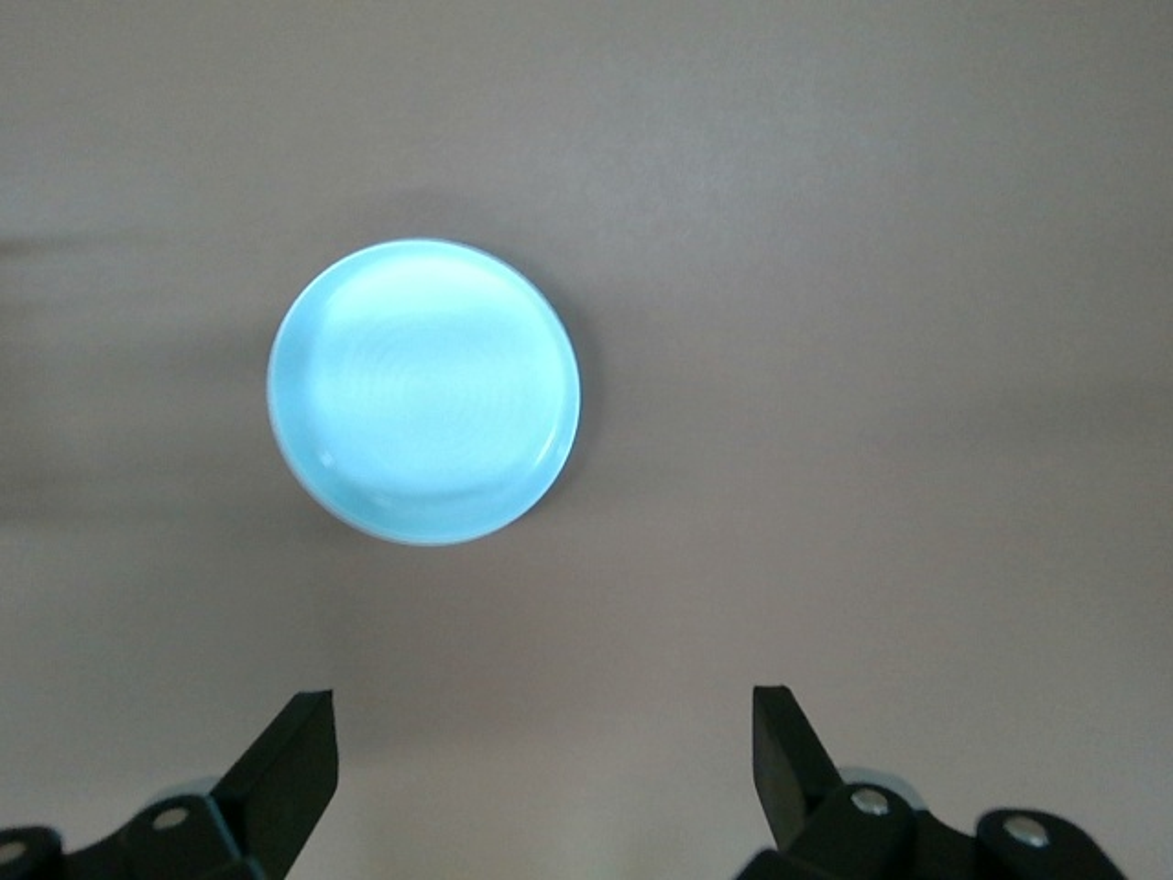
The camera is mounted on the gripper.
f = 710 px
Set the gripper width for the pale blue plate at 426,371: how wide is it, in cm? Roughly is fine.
About 19 centimetres.
